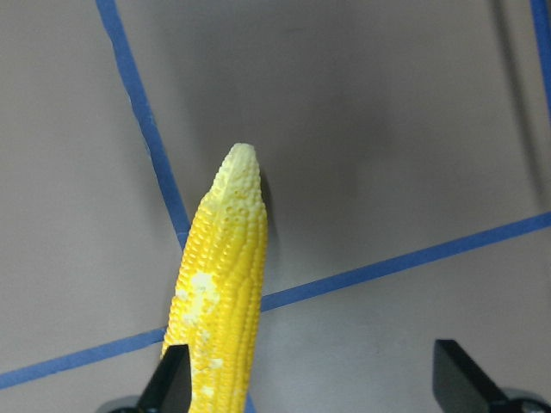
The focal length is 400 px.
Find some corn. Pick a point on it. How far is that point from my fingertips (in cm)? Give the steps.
Where the fingertips would meet: at (308, 351), depth ≈ 16.0 cm
Corn: at (215, 309), depth ≈ 21.1 cm
Forward = object depth - fingertip depth = 21.1 - 16.0 = 5.1 cm
Right of the fingertips ≈ -4.5 cm
Down from the fingertips ≈ -0.4 cm
Distance = √(forward² + right² + down²) = √(5.1² + (-4.5)² + (-0.4)²) = 6.8 cm
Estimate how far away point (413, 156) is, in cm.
24.6
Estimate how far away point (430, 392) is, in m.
0.276
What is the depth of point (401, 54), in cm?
23.5
